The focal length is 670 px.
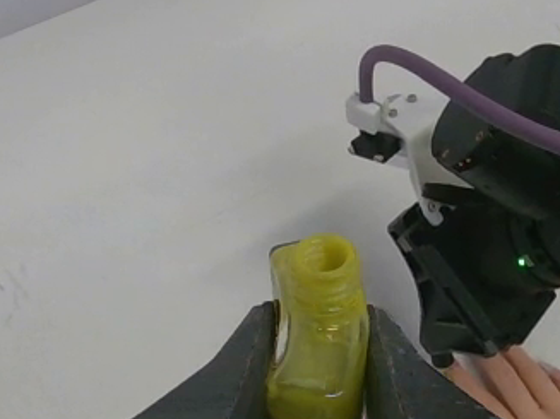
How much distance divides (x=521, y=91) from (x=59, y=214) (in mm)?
407

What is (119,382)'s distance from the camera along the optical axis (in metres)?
0.492

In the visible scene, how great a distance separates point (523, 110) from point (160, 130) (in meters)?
0.393

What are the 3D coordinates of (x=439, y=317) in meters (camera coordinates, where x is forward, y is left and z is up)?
(0.421, -0.102, -0.069)

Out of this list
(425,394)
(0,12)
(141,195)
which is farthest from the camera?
(0,12)

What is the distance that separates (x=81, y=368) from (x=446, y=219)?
11.46 inches

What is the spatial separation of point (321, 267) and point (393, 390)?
0.136 ft

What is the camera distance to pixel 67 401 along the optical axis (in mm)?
486

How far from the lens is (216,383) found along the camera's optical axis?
99 mm

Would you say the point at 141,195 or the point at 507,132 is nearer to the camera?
the point at 507,132

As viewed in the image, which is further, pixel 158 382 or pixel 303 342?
pixel 158 382

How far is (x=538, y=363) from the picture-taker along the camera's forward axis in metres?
0.481

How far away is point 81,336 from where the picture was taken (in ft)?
1.668

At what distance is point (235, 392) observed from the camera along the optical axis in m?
0.096

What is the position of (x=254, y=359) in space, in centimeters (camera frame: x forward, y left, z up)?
(11.1, 0.4, -2.5)

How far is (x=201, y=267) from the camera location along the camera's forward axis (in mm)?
532

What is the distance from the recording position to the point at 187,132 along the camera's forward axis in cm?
58.9

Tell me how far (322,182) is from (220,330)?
0.152 m

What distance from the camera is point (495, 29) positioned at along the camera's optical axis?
64.1 centimetres

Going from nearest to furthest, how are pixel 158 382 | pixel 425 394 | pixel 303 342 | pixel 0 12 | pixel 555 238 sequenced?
pixel 425 394, pixel 303 342, pixel 555 238, pixel 158 382, pixel 0 12

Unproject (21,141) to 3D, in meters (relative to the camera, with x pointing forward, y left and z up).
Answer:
(0.586, 0.218, 0.057)

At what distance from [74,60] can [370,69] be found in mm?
382

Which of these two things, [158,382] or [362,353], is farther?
[158,382]
